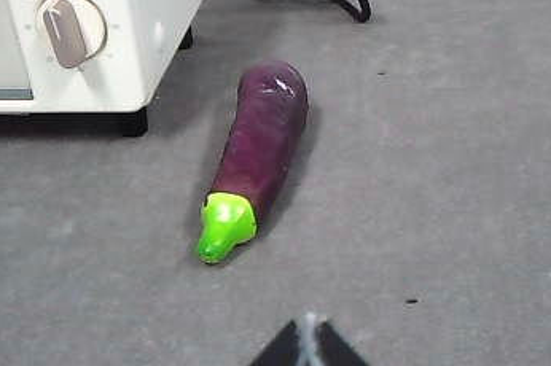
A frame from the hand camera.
What's the grasp width for the eggplant at x=271, y=116 (inches)?

1.4 inches.

